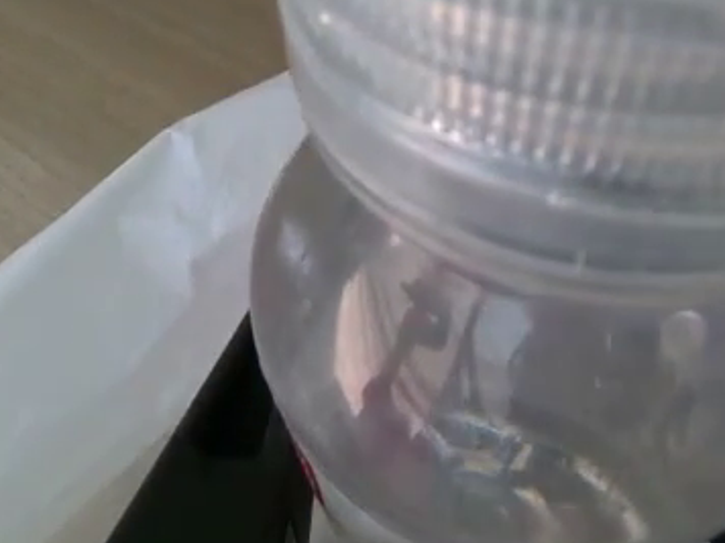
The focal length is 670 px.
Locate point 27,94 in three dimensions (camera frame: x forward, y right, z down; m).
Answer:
(0.326, -0.156, -0.083)

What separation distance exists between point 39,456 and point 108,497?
2.8 cm

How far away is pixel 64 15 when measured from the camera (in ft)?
1.179

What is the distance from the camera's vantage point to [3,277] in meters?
0.258

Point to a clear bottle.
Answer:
(554,369)

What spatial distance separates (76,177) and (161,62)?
7.9cm

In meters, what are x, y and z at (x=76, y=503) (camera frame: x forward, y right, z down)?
(0.213, -0.089, 0.073)

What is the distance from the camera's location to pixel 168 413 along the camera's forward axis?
0.224 m

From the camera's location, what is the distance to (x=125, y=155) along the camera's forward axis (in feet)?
0.986

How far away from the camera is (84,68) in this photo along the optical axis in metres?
0.335

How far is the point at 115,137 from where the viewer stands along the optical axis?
308mm

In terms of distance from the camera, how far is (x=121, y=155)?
30.1cm

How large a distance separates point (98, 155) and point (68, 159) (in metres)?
0.013

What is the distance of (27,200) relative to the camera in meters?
0.289
